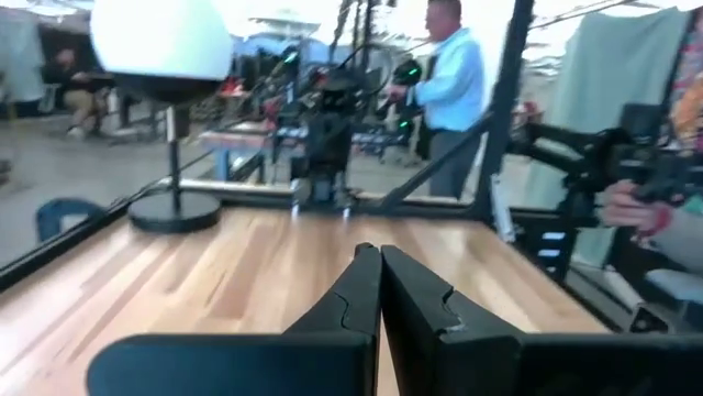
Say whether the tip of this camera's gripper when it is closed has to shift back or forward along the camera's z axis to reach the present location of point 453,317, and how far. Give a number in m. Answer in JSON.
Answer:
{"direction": "back", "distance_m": 0.046}

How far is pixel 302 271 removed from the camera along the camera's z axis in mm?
523

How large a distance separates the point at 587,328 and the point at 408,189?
0.43 metres

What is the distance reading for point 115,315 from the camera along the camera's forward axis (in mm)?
387

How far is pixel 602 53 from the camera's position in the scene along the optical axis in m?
2.46

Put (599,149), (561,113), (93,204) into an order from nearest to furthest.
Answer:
(93,204), (599,149), (561,113)

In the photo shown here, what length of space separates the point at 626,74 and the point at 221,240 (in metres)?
2.87

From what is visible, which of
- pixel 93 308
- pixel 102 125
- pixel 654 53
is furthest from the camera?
pixel 102 125

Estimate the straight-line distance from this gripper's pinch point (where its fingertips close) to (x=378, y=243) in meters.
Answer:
0.54

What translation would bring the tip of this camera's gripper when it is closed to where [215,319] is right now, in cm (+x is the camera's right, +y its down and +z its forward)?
(-16.4, 11.3, 28.7)

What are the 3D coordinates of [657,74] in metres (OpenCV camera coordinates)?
(1.923, -0.801, 2.229)

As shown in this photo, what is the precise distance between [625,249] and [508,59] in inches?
93.39

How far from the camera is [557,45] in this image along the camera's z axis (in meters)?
2.99

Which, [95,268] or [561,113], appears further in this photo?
[561,113]

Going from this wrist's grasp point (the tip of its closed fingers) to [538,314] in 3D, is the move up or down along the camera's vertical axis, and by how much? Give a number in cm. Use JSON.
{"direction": "down", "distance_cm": 13.0}

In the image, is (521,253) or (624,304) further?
(624,304)

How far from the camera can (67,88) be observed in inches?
174.65

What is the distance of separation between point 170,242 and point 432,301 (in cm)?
59.2

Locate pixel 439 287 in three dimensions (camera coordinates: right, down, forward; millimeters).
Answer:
(19, 19, 76)

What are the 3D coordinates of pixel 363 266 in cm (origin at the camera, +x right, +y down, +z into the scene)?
(0.2, 1.6, 8.8)

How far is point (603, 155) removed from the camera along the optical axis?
29.87 inches

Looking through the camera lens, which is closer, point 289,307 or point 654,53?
point 289,307

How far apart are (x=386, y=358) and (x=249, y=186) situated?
2.025ft

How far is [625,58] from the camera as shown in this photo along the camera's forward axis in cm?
236.3

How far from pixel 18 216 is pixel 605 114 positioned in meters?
4.27

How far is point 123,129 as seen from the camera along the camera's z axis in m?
5.14

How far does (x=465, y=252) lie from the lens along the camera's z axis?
25.11 inches
